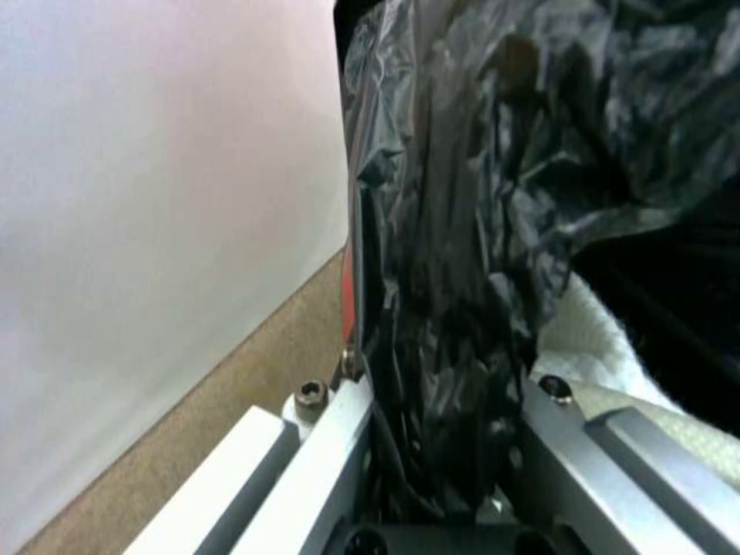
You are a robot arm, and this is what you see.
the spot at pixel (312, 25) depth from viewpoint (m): 0.277
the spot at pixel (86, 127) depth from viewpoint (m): 0.187
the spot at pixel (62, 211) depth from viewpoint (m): 0.196
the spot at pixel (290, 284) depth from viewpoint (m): 0.427
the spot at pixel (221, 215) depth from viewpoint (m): 0.289
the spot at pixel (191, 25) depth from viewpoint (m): 0.205
